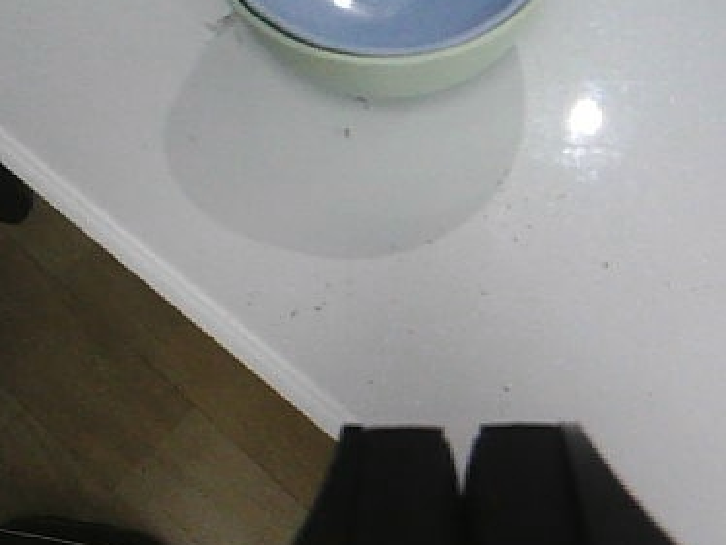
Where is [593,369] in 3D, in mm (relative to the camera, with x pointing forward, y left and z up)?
(335, -82, -35)

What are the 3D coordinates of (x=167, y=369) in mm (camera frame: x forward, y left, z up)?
(1190, 234, -117)

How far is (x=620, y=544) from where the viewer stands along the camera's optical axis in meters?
0.087

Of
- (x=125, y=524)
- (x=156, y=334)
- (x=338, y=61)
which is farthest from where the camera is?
(x=156, y=334)

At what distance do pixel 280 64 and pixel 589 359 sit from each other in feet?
0.566

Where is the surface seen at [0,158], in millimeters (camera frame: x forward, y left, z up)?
(386, 140, 45)

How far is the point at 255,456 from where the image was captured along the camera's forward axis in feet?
3.741

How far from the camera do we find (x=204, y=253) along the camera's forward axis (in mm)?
362

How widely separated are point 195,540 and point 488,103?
2.790 ft

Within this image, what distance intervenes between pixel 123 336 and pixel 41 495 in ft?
0.660

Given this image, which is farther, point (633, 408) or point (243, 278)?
point (243, 278)

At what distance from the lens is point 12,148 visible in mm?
386

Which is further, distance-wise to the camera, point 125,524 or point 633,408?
point 125,524

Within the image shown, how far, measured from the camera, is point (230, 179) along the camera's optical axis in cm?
37.4

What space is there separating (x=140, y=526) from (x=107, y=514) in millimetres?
41

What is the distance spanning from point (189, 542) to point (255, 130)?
82.5 centimetres

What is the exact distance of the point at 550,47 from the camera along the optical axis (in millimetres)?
389

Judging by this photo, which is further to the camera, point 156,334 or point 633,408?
point 156,334

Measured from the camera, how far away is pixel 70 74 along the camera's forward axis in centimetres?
39.6

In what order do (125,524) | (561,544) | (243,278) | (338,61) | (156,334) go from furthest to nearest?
(156,334) → (125,524) → (243,278) → (338,61) → (561,544)

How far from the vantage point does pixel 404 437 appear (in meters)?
0.108

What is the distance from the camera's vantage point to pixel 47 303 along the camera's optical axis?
48.64 inches

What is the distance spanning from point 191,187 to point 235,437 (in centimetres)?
81.3
